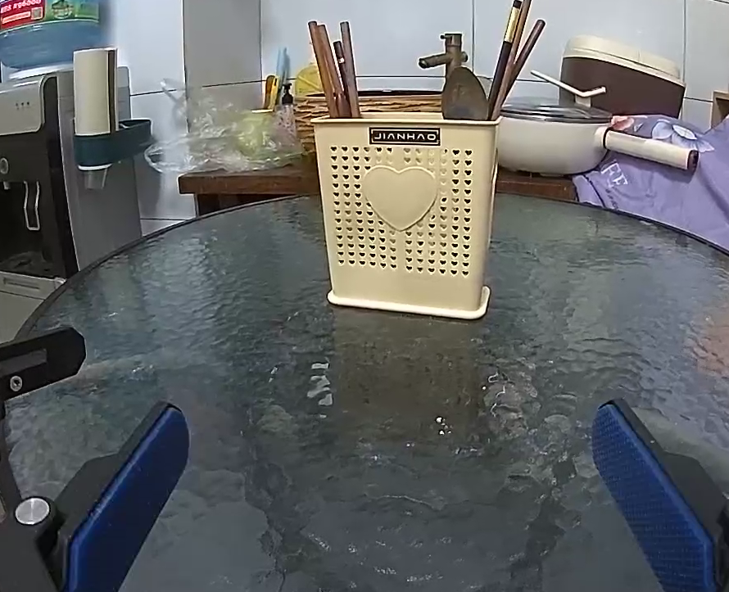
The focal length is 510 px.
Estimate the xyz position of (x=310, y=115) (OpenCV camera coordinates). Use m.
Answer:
(-0.109, -0.358, 0.952)

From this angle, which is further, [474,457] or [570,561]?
[474,457]

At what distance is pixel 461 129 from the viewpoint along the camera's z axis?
336mm

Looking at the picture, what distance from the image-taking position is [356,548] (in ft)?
0.68

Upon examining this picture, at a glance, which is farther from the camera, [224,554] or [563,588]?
[224,554]

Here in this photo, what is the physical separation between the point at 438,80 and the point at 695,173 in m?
0.75

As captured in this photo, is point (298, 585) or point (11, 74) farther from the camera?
point (11, 74)

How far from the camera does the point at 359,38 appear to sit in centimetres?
123.1

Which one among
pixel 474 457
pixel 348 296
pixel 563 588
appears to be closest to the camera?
pixel 563 588

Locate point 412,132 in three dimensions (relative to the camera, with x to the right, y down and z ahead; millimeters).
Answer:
(34, -117, 347)

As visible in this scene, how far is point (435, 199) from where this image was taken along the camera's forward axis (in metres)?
0.36

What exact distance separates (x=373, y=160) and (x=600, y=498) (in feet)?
0.90

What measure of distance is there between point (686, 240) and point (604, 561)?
1.717 feet

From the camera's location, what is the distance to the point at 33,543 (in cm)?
6.1

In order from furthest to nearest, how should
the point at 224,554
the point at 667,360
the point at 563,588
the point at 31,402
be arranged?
1. the point at 667,360
2. the point at 31,402
3. the point at 224,554
4. the point at 563,588

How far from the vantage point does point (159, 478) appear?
3.86 inches

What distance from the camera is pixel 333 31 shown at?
1237 mm

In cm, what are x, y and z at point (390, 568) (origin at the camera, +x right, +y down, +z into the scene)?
(1.0, 11.9, 19.6)

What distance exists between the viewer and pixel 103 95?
810 millimetres

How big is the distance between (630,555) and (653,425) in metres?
0.10

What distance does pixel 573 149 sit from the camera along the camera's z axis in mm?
829

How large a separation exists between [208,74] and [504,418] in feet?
3.50

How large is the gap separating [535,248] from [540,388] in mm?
278
